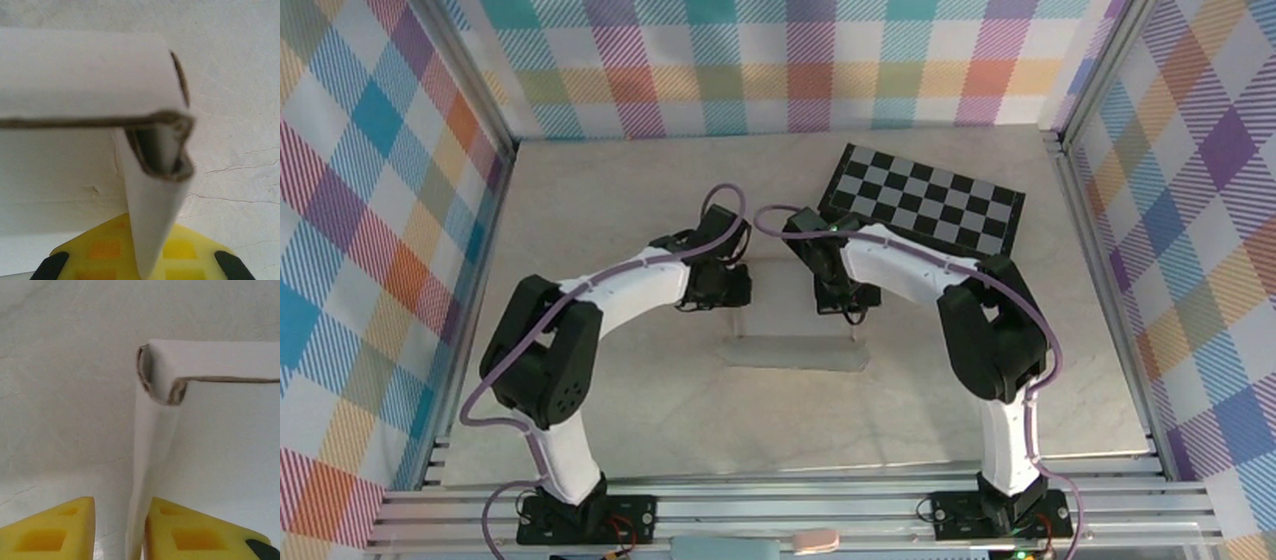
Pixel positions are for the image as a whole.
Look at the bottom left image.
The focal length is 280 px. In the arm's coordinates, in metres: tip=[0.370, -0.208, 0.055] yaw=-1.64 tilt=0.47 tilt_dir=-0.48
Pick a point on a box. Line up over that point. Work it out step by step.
Box: pixel (248, 448)
Going straight down, the gripper lands at: (102, 482)
Offset right in the picture ≈ 0.066 m
Offset up in the picture ≈ 0.015 m
Picture right, in the arm's axes = (cos(yaw), sin(yaw)) = (cos(-1.64), sin(-1.64)) = (-0.069, -0.998)
Picture up, in the arm's axes = (-sin(yaw), cos(yaw)) = (0.998, -0.069)
Move = offset right × picture right + offset up × picture up = 0.066 × (-0.069, -0.998) + 0.015 × (0.998, -0.069) = (0.010, -0.067) m
Target = tip + move = (0.370, -0.208) + (0.010, -0.067) = (0.380, -0.275) m
Distance to move = √(0.010² + (-0.067)²) = 0.068 m
Lined up already (within 0.02 m)? 0.068 ≥ 0.02, so no
